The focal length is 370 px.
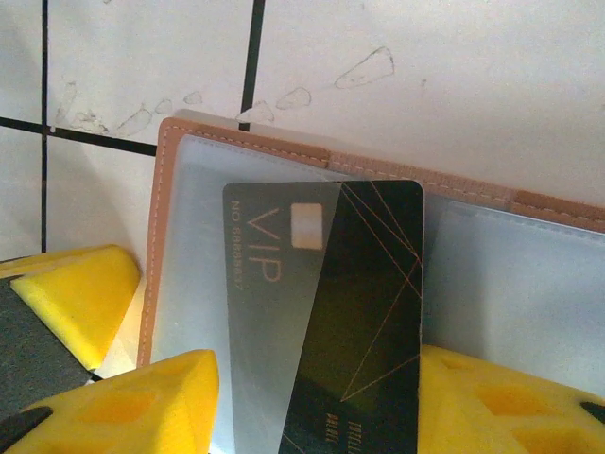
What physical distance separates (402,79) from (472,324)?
5.9cm

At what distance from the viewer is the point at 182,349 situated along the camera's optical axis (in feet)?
0.414

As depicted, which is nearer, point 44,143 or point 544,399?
point 544,399

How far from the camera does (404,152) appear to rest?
0.299 feet

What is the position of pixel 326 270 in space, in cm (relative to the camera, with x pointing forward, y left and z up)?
(9.0, -0.6, -1.0)

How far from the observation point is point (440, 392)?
2.79 inches

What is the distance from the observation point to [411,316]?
0.081 metres

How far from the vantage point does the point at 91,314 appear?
11.3cm

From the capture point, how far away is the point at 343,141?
0.320 feet

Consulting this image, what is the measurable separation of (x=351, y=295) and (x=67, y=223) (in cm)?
13.0

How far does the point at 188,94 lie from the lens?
0.388ft

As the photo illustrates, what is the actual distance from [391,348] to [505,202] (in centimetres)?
4.1

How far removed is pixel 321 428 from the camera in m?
0.096

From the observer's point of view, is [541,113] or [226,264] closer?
[541,113]

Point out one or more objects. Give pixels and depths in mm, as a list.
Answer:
- pink holder [168, 236]: 126 mm

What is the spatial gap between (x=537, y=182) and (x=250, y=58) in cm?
8.1

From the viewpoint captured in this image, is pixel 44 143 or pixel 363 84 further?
pixel 44 143

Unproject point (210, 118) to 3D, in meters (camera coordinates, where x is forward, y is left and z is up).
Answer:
(0.116, 0.029, 0.035)
